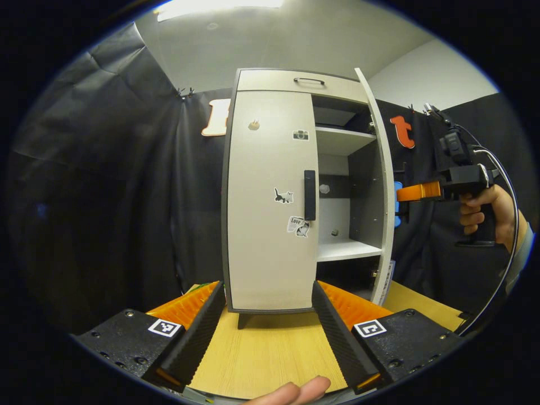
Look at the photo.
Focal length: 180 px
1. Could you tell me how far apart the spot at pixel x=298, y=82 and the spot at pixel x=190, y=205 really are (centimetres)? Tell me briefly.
Close to 77.9cm.
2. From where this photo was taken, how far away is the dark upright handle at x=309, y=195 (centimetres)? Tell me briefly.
Approximately 43.2cm.
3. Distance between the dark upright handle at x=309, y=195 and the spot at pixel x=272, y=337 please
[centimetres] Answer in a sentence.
I'd say 53.1cm.
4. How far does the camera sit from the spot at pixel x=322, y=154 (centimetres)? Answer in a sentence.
I'd estimate 75.1cm.
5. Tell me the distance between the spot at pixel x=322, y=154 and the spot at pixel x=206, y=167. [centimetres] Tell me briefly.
56.3cm
